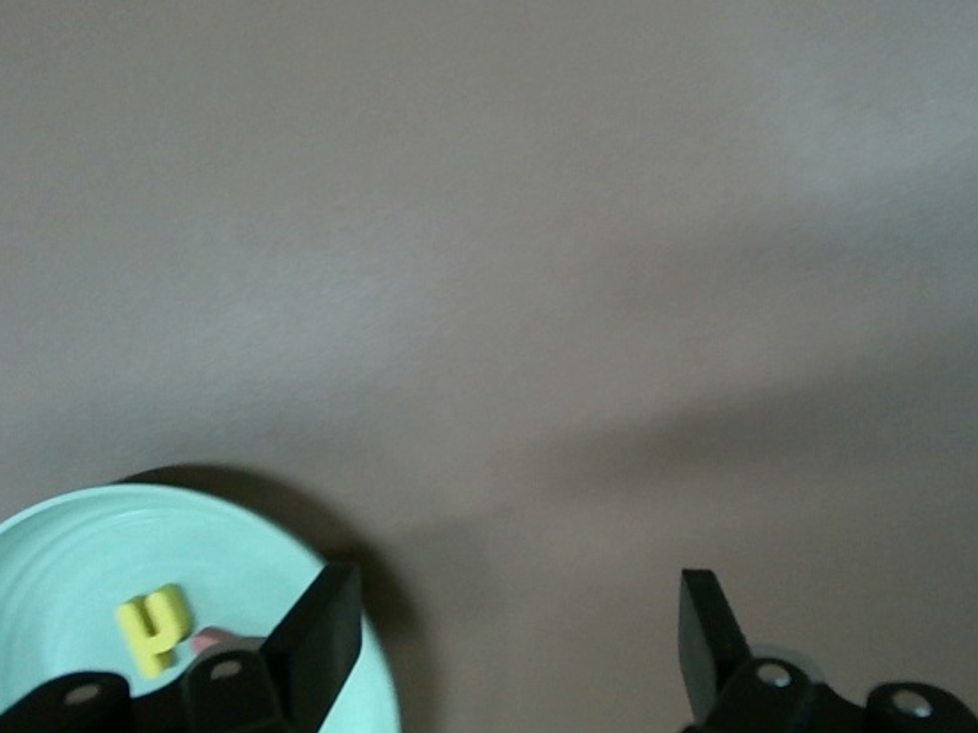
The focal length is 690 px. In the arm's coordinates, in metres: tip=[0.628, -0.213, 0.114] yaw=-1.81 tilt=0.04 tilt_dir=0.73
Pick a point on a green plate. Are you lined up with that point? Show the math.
Green plate: pixel (78, 554)
Spot straight below the gripper: (547, 486)
Offset right in the picture ≈ -0.198 m
Offset up in the picture ≈ -0.025 m
Picture right, in the arm's axes = (cos(yaw), sin(yaw)) = (cos(-1.81), sin(-1.81)) = (-0.237, -0.972)
Picture up, in the arm's axes = (-sin(yaw), cos(yaw)) = (0.972, -0.237)
Move = offset right · picture right + offset up · picture up = -0.198 · (-0.237, -0.972) + (-0.025) · (0.972, -0.237) = (0.023, 0.198) m
Target = tip + move = (0.628, -0.213) + (0.023, 0.198) = (0.651, -0.015) m
Distance to move = √(0.023² + 0.198²) = 0.199 m
Lined up (within 0.02 m)? 0.199 ≥ 0.02, so no
